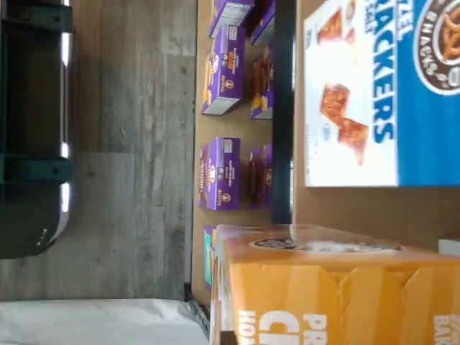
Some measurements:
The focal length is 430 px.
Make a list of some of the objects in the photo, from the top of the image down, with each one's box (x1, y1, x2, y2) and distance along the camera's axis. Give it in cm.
- blue and white cracker box: [303, 0, 460, 187], 25.3 cm
- purple box: [251, 0, 275, 46], 96.6 cm
- purple box: [201, 25, 245, 115], 82.1 cm
- purple box: [250, 46, 274, 119], 94.2 cm
- purple box: [198, 137, 241, 211], 81.3 cm
- purple box: [248, 144, 272, 209], 93.0 cm
- white plastic sheet: [0, 300, 207, 345], 95.3 cm

